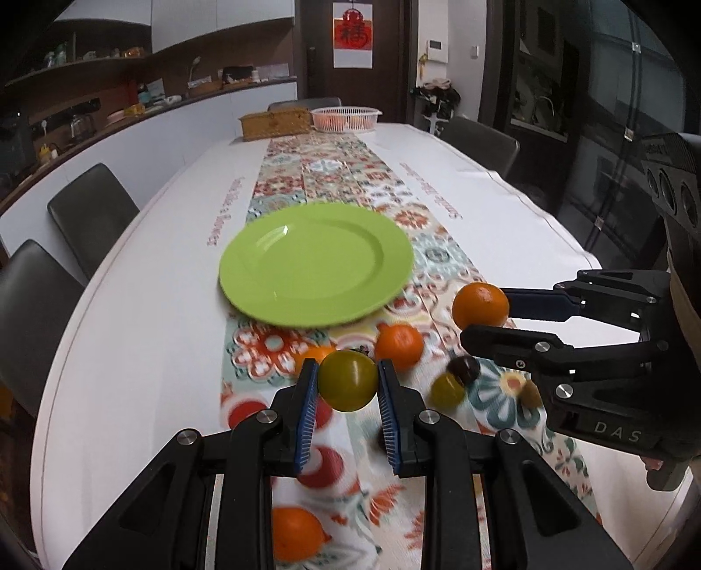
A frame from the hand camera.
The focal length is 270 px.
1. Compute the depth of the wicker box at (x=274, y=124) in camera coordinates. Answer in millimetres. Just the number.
798
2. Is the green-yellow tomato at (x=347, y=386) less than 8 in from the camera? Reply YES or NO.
YES.
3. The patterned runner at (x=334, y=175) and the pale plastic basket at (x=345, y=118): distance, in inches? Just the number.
17.7
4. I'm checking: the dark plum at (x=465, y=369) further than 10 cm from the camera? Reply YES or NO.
YES.
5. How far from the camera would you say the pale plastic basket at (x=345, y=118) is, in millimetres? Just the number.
779
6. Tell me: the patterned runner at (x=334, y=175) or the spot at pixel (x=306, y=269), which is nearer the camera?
spot at pixel (x=306, y=269)
